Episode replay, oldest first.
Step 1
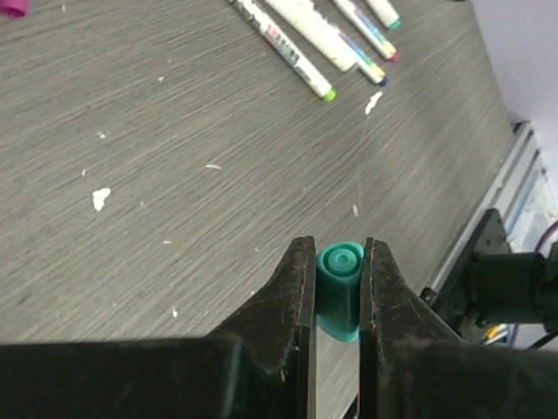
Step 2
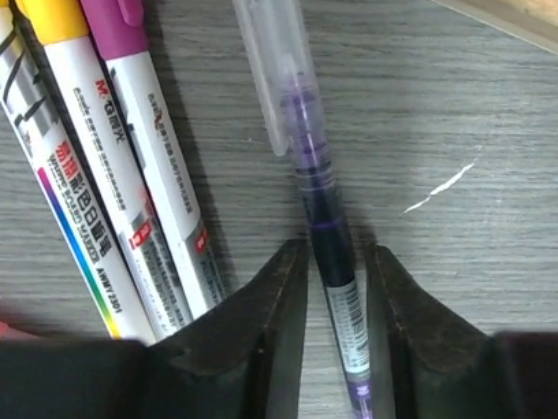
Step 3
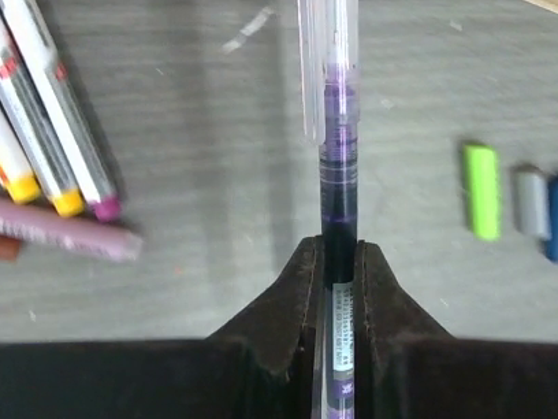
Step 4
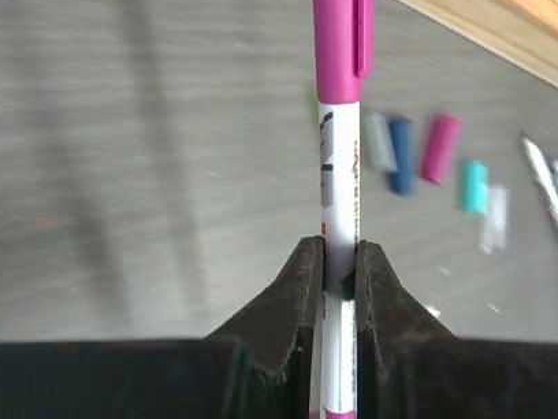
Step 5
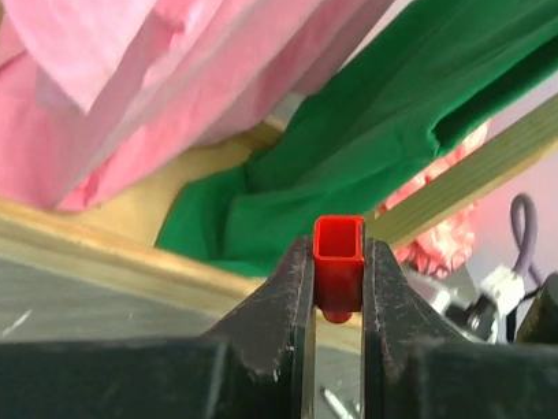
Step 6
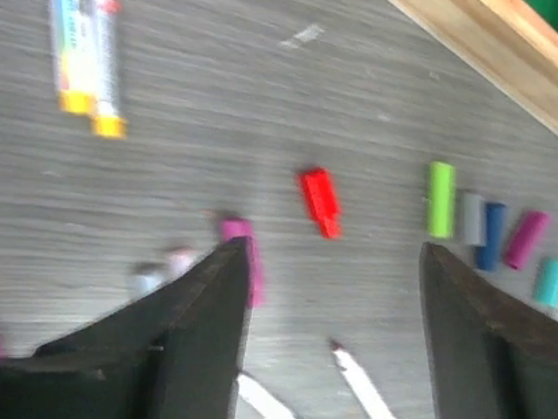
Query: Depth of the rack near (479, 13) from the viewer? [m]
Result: That's 0.248 meters.
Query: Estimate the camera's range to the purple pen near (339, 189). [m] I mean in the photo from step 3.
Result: Looks like 0.133 meters.
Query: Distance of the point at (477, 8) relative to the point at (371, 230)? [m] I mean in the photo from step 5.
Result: Straight line: 0.283 meters.
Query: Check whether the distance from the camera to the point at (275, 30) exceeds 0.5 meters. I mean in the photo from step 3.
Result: nope
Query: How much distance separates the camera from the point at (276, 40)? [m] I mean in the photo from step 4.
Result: About 0.244 meters.
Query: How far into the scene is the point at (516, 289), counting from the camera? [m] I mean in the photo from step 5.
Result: About 0.258 meters.
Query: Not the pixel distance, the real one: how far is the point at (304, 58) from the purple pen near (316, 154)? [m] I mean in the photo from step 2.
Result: 0.023 meters
